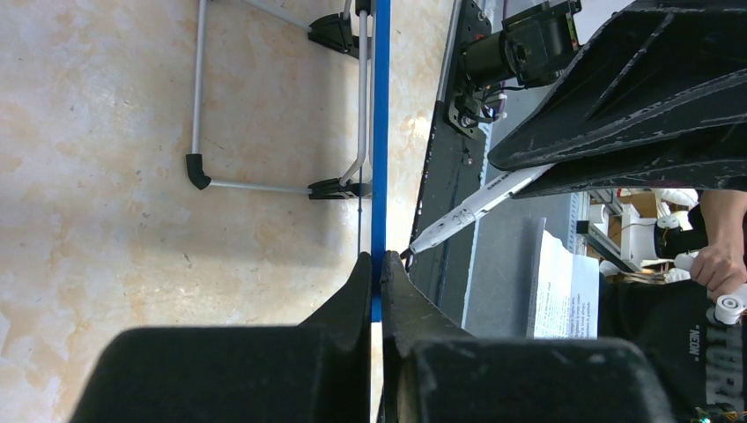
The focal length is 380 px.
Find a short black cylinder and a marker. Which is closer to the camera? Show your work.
Short black cylinder: pixel (489, 70), depth ≈ 48.7 cm
Marker: pixel (512, 181), depth ≈ 15.3 cm
Depths: 15.3 < 48.7
Answer: marker
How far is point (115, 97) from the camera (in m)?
0.24
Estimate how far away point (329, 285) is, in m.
0.35
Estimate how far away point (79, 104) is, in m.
0.23
